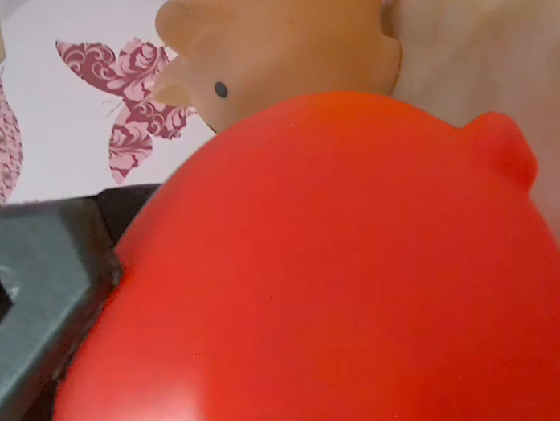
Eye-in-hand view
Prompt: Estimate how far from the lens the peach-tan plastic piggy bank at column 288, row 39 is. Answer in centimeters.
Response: 24.3

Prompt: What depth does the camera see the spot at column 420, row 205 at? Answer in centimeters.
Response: 8.5

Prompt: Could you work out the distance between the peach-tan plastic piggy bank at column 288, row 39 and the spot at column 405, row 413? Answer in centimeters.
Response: 19.7

